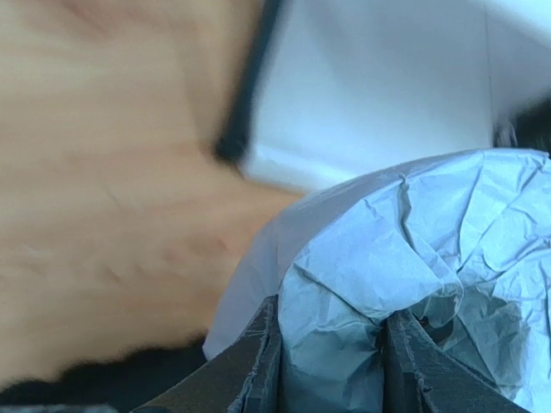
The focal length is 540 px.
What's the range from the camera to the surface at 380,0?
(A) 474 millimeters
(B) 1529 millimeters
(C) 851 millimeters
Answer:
(A) 474 millimeters
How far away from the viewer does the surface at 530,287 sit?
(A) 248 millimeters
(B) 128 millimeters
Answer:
(B) 128 millimeters
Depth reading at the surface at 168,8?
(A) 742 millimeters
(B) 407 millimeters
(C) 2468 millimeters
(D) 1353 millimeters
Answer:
(B) 407 millimeters
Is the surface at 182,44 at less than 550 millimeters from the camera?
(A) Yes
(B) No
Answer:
(A) Yes
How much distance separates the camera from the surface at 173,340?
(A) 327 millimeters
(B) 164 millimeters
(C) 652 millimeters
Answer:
(A) 327 millimeters
